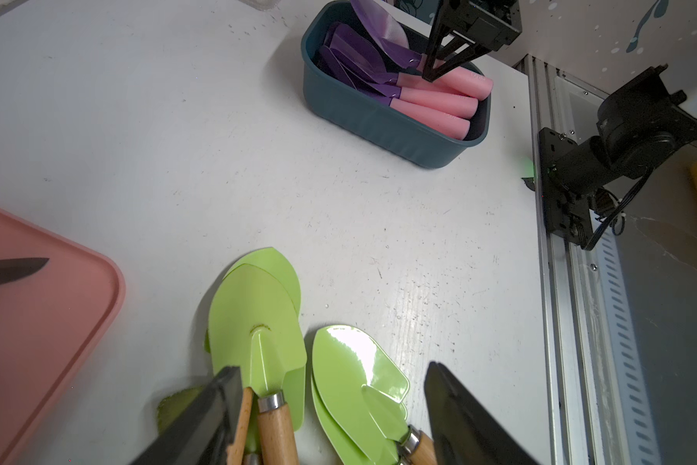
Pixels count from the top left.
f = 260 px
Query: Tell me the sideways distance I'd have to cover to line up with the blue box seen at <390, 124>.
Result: About 2.6 inches right, I think.
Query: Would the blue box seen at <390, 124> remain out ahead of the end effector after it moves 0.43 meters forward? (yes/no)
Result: no
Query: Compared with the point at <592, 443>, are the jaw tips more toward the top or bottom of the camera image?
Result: The jaw tips are closer to the top edge than the point at <592, 443>.
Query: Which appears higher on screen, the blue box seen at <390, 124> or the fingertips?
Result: In the photo, the blue box seen at <390, 124> appears higher than the fingertips.
